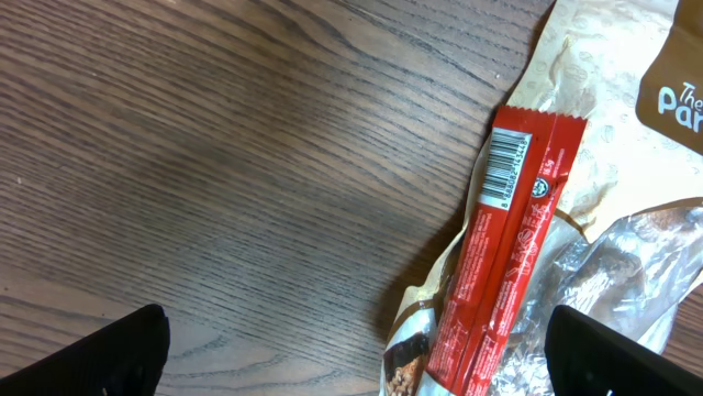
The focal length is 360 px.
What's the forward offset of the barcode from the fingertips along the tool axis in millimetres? 74 mm
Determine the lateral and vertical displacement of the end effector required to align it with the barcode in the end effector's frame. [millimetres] 66 mm to the right, then 28 mm up
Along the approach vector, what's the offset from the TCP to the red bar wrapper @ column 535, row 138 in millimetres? 69 mm
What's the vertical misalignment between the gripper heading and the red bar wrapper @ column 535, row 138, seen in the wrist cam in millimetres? 31 mm up
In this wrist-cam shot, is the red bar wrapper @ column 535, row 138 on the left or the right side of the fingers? right
